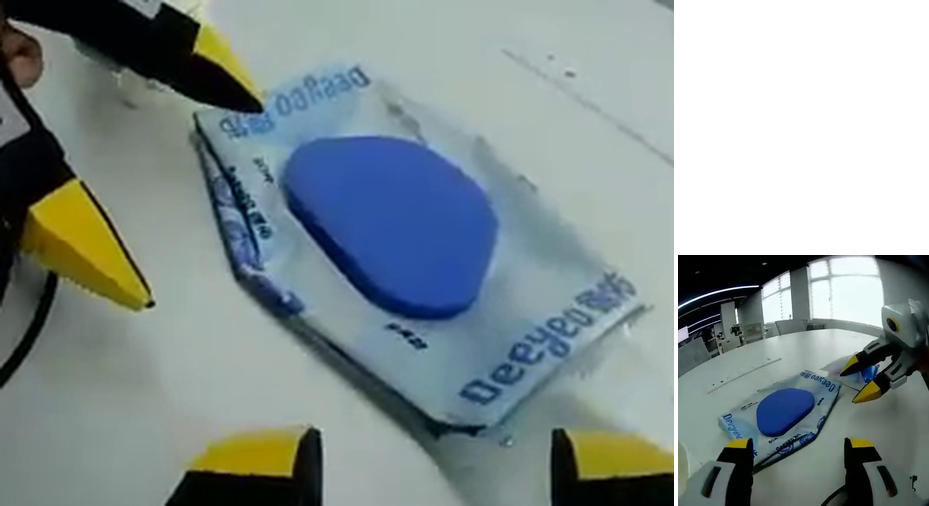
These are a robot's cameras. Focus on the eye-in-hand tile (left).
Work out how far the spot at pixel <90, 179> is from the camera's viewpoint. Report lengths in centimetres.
23
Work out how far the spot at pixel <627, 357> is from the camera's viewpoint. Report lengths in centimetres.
18
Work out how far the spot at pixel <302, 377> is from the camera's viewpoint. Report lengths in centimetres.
17
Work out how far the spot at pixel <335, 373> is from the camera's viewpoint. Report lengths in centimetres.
17
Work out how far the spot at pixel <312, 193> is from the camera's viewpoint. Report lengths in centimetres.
21
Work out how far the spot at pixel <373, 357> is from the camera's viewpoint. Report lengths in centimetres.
16
